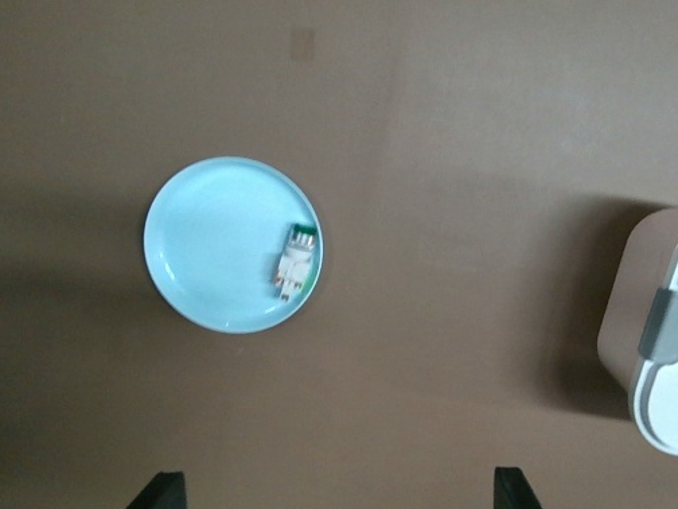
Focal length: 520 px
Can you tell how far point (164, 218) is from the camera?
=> Roughly 0.561 meters
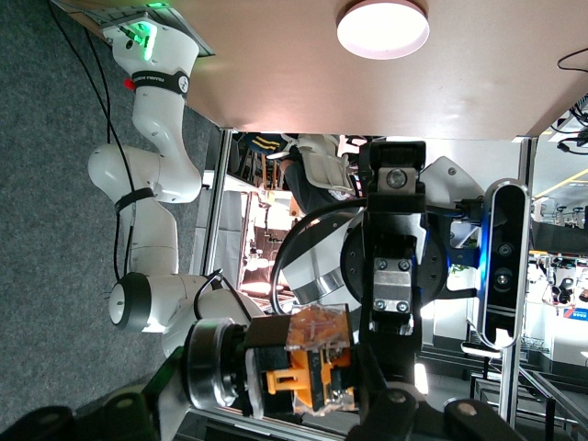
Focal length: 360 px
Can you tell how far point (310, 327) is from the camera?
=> Roughly 0.144 meters
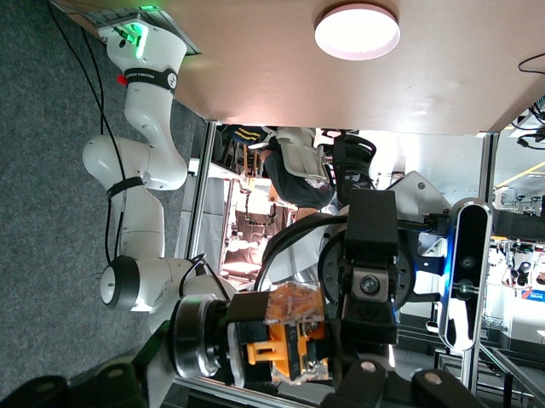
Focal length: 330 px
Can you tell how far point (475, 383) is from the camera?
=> Roughly 1.132 meters
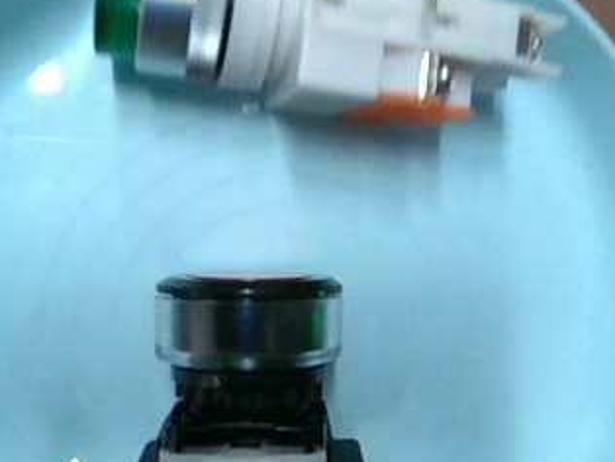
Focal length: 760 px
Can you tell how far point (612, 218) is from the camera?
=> Roughly 0.176 meters
